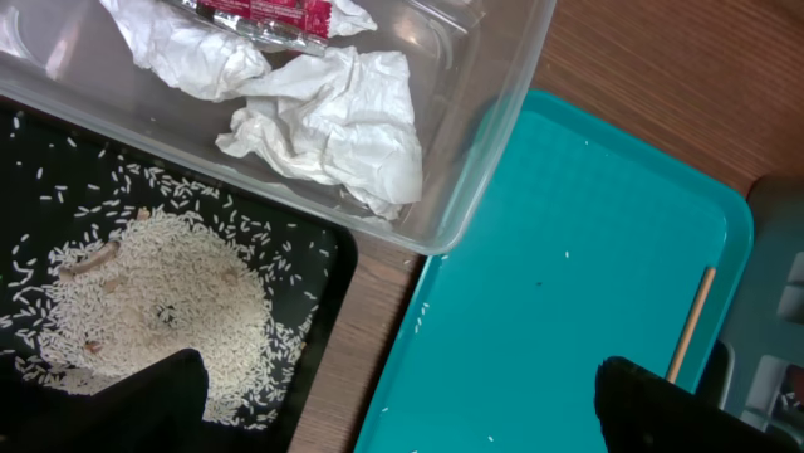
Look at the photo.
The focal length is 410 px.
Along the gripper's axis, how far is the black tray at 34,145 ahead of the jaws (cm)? 18.8cm
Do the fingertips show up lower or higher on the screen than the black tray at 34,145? Lower
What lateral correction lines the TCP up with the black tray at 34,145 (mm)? Left: 239mm
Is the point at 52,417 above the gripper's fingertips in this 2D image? No
